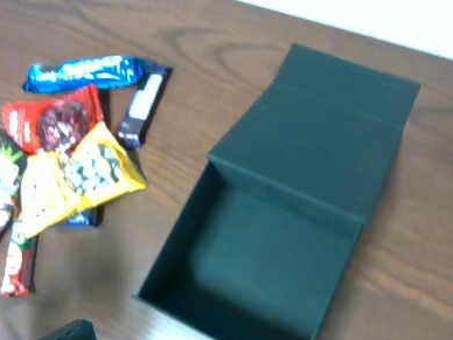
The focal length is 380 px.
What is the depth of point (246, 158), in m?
0.453
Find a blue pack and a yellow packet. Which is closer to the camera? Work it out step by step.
Blue pack: at (109, 71), depth ≈ 56.2 cm
Yellow packet: at (70, 182), depth ≈ 49.7 cm
Depths: 49.7 < 56.2
Closer to the camera: yellow packet
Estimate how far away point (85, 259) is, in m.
0.519
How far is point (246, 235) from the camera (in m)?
0.502
